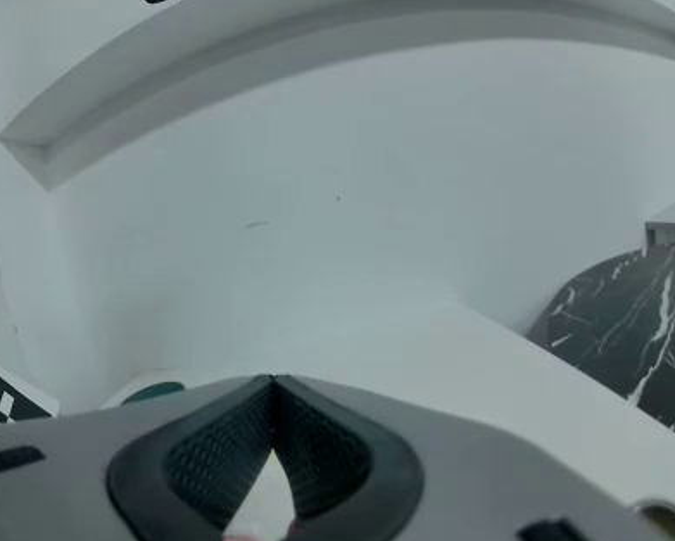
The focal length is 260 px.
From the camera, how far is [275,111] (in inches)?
18.30

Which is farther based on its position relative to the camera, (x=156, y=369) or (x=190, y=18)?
(x=156, y=369)

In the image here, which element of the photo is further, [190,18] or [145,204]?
[145,204]

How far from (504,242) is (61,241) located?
1110 millimetres

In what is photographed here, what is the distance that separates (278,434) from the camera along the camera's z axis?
0.324 feet

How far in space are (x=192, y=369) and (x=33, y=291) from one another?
450 millimetres

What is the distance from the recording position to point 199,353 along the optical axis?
21.27 inches

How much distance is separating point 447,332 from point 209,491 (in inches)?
19.41

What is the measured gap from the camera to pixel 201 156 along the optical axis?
1.520 feet

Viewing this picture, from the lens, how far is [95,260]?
47.1 cm

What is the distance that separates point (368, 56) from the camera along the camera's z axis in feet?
1.520

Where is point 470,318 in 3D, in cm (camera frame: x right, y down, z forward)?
(26.8, 9.6, 51.8)

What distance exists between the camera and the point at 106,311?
49.8 centimetres

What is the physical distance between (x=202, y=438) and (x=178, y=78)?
672 mm

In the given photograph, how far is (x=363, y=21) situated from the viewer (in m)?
0.447

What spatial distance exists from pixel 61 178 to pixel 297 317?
2.395 ft

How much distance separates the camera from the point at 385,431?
7.1 centimetres

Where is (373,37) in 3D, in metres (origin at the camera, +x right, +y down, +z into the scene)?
(0.106, -0.495, 0.456)

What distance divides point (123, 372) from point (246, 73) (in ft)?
2.678

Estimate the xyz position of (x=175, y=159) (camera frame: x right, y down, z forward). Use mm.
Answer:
(-339, -241, 457)

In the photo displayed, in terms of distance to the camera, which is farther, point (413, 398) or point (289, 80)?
point (289, 80)
